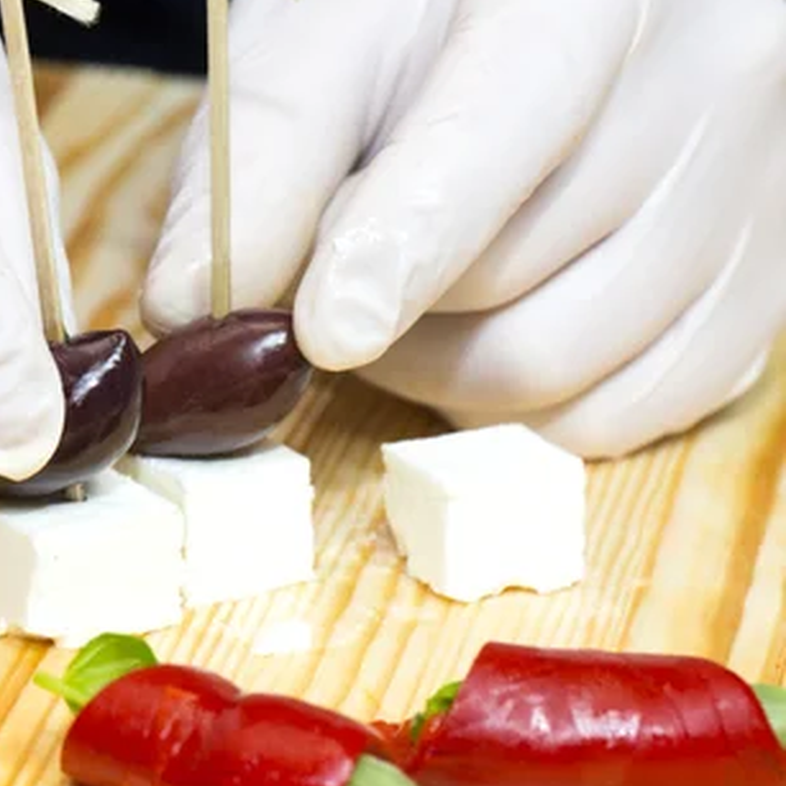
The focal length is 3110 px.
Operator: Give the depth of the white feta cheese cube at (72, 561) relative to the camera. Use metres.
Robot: Around 0.430m.
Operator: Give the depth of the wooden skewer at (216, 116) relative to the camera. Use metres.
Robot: Around 0.440m.
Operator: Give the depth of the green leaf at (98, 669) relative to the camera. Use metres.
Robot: Around 0.416m.
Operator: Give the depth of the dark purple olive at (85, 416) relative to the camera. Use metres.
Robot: Around 0.424m.
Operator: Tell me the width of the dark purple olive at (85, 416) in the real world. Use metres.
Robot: Around 0.017m.
